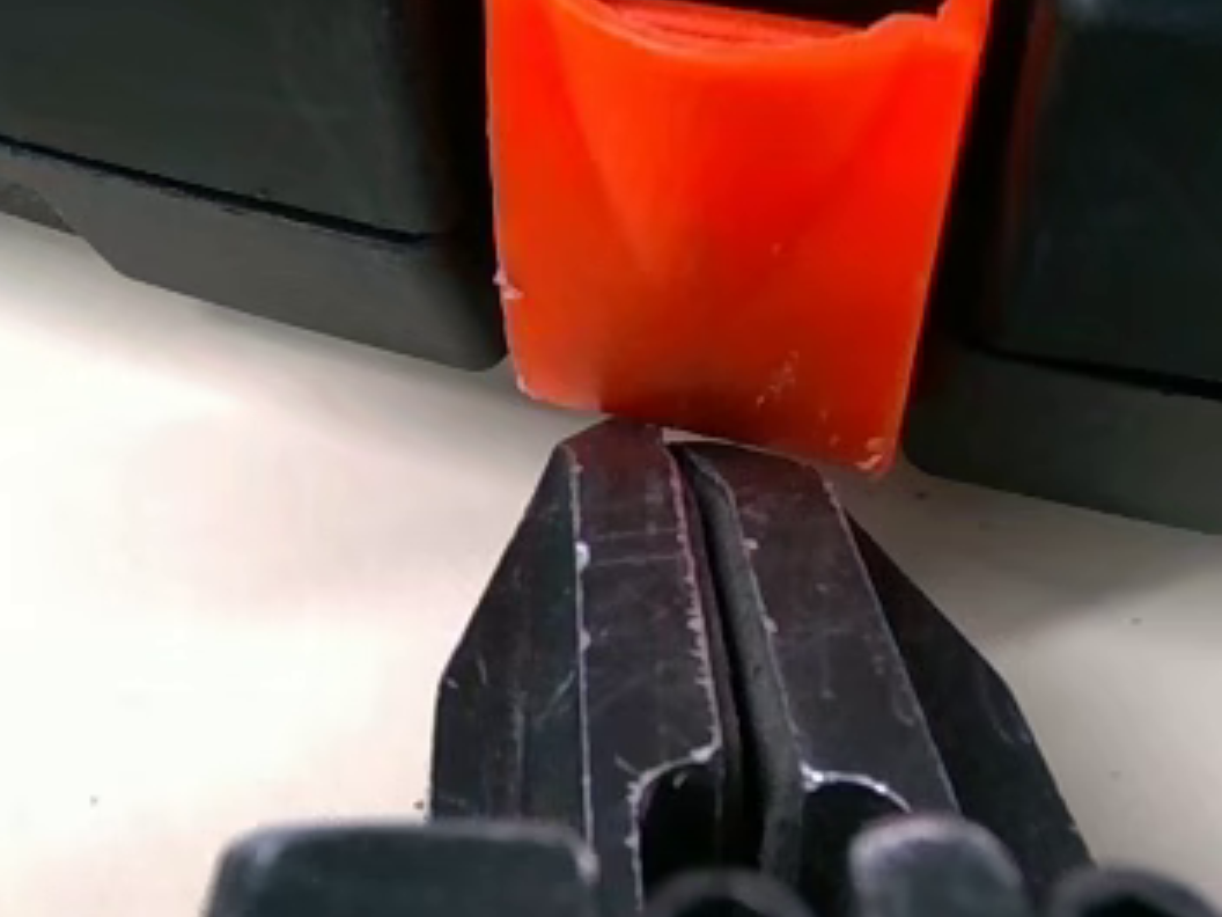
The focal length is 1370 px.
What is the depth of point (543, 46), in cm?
7.4
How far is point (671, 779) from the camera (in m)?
0.062
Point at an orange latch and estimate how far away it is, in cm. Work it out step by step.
Pixel: (723, 178)
Endpoints: (491, 120), (943, 214)
Size in pixels = sqrt((943 - 491)^2 + (214 - 120)^2) = 462 px
Real size: about 2.6 cm
Distance from the camera = focal length * real size / size in pixels = 1370 * 2.6 / 462 = 7.7 cm
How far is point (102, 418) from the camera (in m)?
0.129
